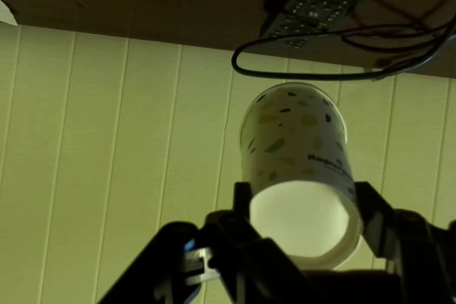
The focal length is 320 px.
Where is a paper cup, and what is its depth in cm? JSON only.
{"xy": [292, 134], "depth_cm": 16.2}
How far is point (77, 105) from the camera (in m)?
0.48
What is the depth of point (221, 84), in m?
0.48
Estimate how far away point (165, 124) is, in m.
0.49
